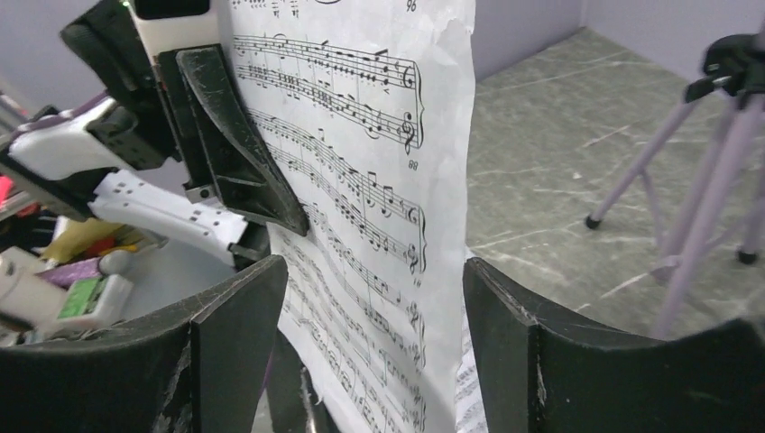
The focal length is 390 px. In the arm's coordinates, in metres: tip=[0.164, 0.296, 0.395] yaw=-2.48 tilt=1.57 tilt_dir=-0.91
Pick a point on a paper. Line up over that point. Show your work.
Paper: pixel (354, 67)
Spot straight below the gripper: (374, 263)
Error right in the image ≈ 0.014 m (measured parallel to the ground, though from here the point appears left of the landing spot)
Error up in the image ≈ 0.030 m
Image right, in the arm's axes = (cos(yaw), sin(yaw)) = (cos(-2.48), sin(-2.48)) = (-0.789, -0.614)
Image up, in the arm's axes = (-sin(yaw), cos(yaw)) = (0.614, -0.789)
Move = error right × image right + error up × image up = 0.014 × (-0.789, -0.614) + 0.030 × (0.614, -0.789) = (0.007, -0.032) m
New position = tip + move = (0.164, 0.296) + (0.007, -0.032) = (0.171, 0.264) m
Distance to move = √(0.007² + (-0.032)²) = 0.033 m
Lined up already (within 0.02 m)? 0.033 ≥ 0.02, so no
